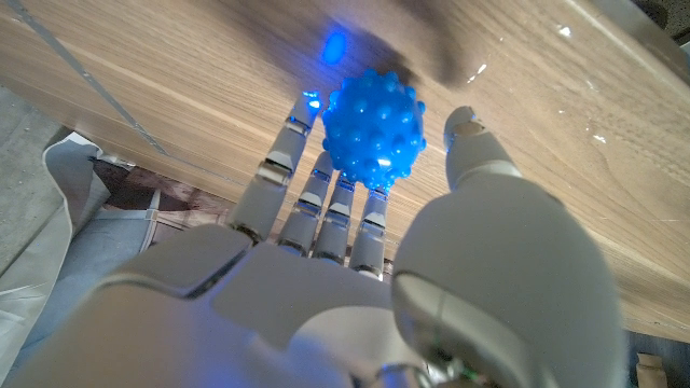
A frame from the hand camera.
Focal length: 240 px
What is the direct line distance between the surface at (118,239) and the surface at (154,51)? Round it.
0.60 m.
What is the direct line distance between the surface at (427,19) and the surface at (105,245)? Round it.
0.78 m.
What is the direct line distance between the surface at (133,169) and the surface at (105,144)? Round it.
0.12 m.
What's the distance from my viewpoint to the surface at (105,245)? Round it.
0.57 m.
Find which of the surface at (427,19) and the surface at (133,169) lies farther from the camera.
The surface at (133,169).
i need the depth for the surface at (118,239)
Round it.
0.59 m.
